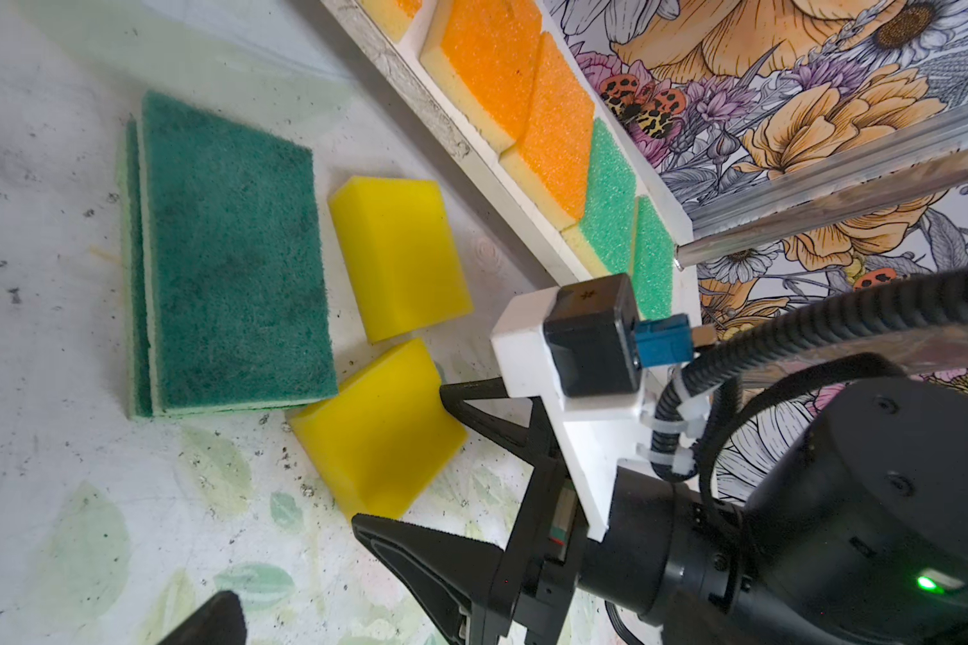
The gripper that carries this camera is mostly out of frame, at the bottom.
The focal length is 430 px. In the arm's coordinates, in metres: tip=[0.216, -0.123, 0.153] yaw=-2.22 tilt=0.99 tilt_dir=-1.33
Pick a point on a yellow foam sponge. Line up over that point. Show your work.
Yellow foam sponge: at (380, 439)
Where the gripper would land: (229, 552)
Offset right in the image ≈ 0.063 m
Offset up in the image ≈ 0.050 m
Image right, in the arm's axes = (cos(yaw), sin(yaw)) = (cos(-2.22), sin(-2.22)) = (-0.605, -0.797)
Image up, in the arm's axes = (-sin(yaw), cos(yaw)) = (0.797, -0.605)
Move = offset right × image right + offset up × image up = 0.063 × (-0.605, -0.797) + 0.050 × (0.797, -0.605) = (0.002, -0.080) m
Target = tip + move = (0.216, -0.123) + (0.002, -0.080) = (0.218, -0.203) m
Length of the move = √(0.002² + (-0.080)²) = 0.080 m
Lined up to begin with (within 0.02 m)? 0.080 ≥ 0.02, so no
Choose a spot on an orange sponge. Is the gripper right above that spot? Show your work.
Orange sponge: at (546, 161)
Where the gripper would land: (229, 552)
Offset right in the image ≈ 0.141 m
Offset up in the image ≈ 0.218 m
Image right, in the arm's axes = (cos(yaw), sin(yaw)) = (cos(-2.22), sin(-2.22)) = (-0.605, -0.797)
Image up, in the arm's axes = (-sin(yaw), cos(yaw)) = (0.797, -0.605)
Move = offset right × image right + offset up × image up = 0.141 × (-0.605, -0.797) + 0.218 × (0.797, -0.605) = (0.088, -0.244) m
Target = tip + move = (0.216, -0.123) + (0.088, -0.244) = (0.304, -0.367) m
Length of the move = √(0.088² + (-0.244)²) = 0.259 m
Lined up (within 0.02 m)? 0.259 ≥ 0.02, so no
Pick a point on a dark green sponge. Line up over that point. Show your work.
Dark green sponge: at (238, 338)
Where the gripper would land: (229, 552)
Offset right in the image ≈ -0.019 m (measured parallel to the ground, though from here the point appears right of the landing spot)
Offset up in the image ≈ 0.081 m
Image right, in the arm's axes = (cos(yaw), sin(yaw)) = (cos(-2.22), sin(-2.22)) = (-0.605, -0.797)
Image up, in the arm's axes = (-sin(yaw), cos(yaw)) = (0.797, -0.605)
Move = offset right × image right + offset up × image up = -0.019 × (-0.605, -0.797) + 0.081 × (0.797, -0.605) = (0.076, -0.034) m
Target = tip + move = (0.216, -0.123) + (0.076, -0.034) = (0.292, -0.157) m
Length of the move = √(0.076² + (-0.034)²) = 0.083 m
Lined up to begin with (within 0.02 m)? 0.083 ≥ 0.02, so no
